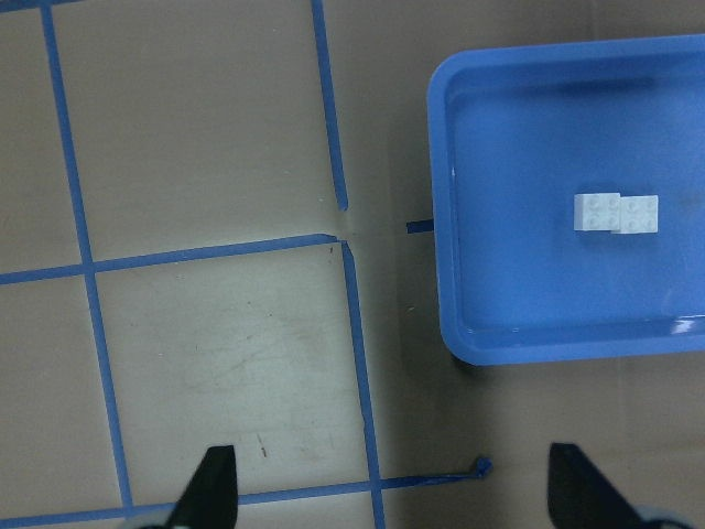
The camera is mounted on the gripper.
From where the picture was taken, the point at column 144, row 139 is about 0.464 meters away.
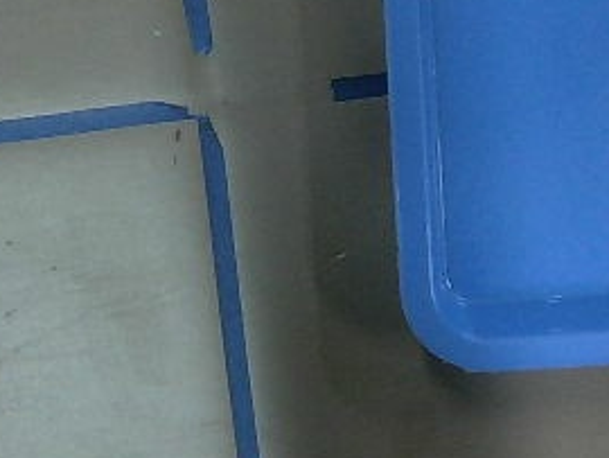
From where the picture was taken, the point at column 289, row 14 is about 0.460 meters away.
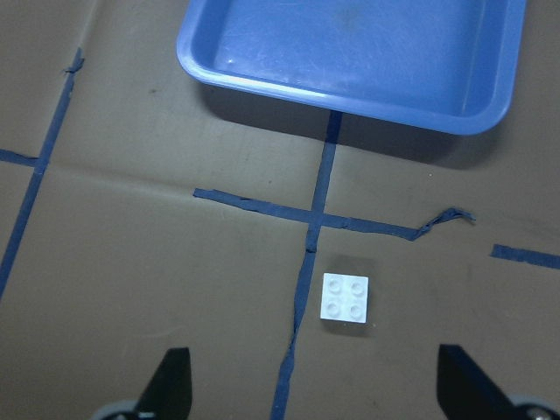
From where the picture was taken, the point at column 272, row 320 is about 0.303 meters away.
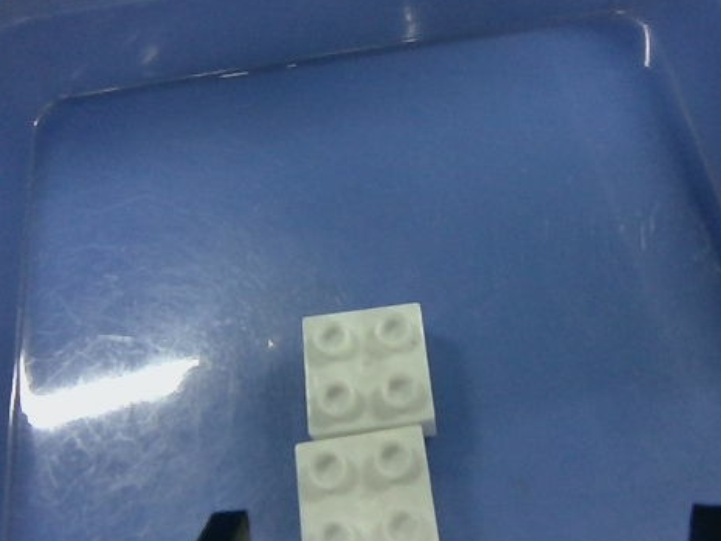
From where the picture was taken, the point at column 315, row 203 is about 0.232 meters away.
